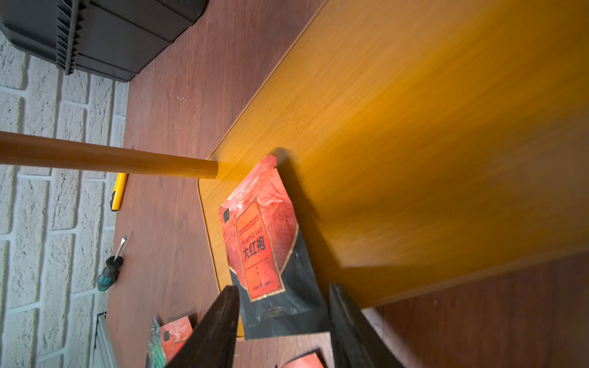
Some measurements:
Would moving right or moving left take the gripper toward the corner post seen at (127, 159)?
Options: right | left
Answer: left
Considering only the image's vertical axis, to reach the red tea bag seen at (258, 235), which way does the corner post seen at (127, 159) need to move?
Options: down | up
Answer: down
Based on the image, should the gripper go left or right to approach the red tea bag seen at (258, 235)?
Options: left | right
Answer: left
